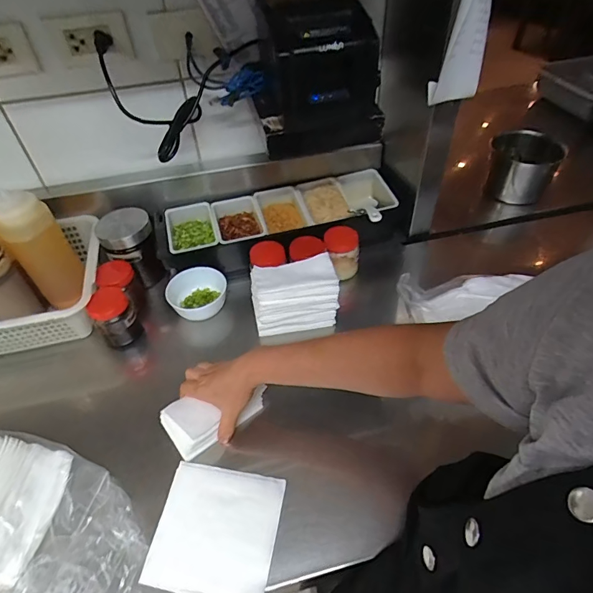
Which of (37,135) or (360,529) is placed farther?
(37,135)

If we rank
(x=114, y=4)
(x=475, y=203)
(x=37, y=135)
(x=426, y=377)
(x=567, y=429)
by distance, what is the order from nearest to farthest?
(x=567, y=429)
(x=426, y=377)
(x=114, y=4)
(x=37, y=135)
(x=475, y=203)

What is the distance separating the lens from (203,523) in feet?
1.675

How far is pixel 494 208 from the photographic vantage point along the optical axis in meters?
1.000

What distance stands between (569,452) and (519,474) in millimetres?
48

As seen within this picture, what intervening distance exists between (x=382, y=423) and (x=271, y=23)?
59.8cm

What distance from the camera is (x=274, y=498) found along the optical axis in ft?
1.730

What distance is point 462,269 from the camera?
955 mm

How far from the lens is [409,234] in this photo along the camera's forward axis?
2.948 feet

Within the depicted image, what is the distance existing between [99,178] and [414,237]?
64.6 cm

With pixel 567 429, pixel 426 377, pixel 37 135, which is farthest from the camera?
pixel 37 135

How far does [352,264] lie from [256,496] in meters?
0.431

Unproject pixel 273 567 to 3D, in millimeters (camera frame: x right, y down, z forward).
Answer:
(-27, 318, 487)

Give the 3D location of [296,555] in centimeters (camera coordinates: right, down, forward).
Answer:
(0.0, 30.9, 49.5)

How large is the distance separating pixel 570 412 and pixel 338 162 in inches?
31.53

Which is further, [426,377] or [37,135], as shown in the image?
[37,135]

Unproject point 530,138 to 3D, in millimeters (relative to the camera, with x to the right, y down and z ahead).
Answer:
(585, -395, 1038)

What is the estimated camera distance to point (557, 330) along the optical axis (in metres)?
0.210

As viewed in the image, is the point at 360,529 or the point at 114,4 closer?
the point at 360,529

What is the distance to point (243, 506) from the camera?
20.58 inches

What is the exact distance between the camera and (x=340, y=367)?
476 millimetres

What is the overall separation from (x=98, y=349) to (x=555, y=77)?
1.481 meters

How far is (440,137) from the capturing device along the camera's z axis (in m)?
1.000
